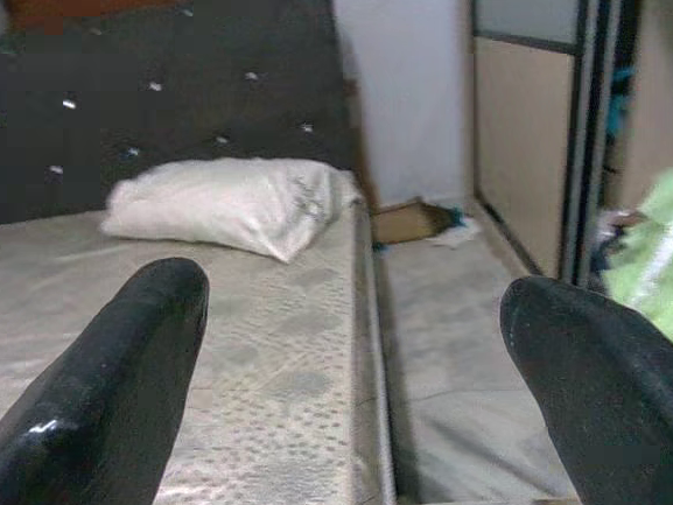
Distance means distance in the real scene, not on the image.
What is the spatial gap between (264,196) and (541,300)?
97.1cm

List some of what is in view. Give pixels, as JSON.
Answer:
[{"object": "dark headboard", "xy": [161, 97]}]

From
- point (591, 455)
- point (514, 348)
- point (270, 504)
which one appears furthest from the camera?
point (270, 504)

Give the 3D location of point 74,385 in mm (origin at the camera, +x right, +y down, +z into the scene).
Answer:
(-34, 17, 60)

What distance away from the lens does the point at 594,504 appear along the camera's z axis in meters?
0.076

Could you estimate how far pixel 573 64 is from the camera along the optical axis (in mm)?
947

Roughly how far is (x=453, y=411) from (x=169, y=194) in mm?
839

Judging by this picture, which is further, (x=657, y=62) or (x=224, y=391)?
(x=657, y=62)

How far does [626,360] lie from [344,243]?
945mm

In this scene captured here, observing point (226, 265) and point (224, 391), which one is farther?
point (226, 265)

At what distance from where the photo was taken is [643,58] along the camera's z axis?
940 millimetres

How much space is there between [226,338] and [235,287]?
0.168 meters

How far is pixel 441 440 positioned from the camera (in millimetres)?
1003

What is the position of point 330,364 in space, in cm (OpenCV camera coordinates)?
(-0.8, 15.9, 66.9)

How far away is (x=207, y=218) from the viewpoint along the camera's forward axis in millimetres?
1075

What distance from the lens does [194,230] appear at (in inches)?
43.65

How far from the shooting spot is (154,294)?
3.20 inches

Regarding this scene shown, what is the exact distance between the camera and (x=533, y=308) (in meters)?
0.092
